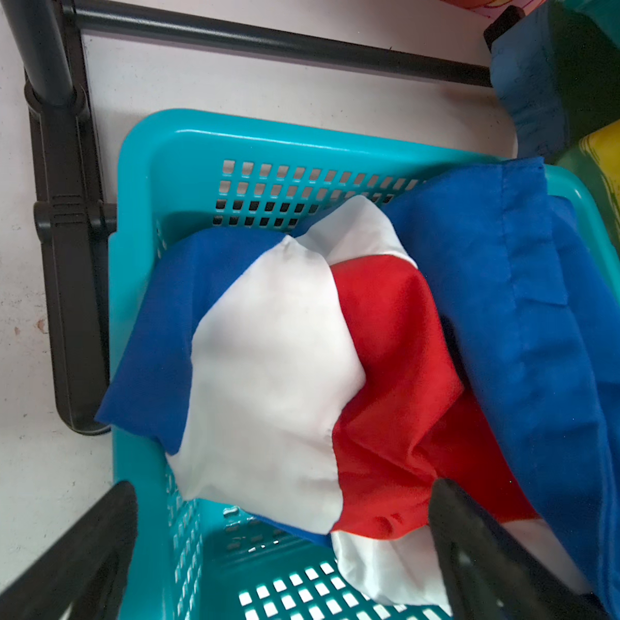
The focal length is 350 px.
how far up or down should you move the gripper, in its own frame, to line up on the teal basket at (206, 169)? To line the gripper up with the teal basket at (206, 169) in its own frame, it must move 6.5 centimetres up.
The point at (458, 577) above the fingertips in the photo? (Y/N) N.
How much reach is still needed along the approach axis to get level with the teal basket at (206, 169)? Ignoring sideways offset, the teal basket at (206, 169) is ahead of the fingertips along the approach axis by 13.5 centimetres.
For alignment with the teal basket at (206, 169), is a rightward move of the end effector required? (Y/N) N
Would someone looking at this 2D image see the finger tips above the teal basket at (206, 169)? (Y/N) N.
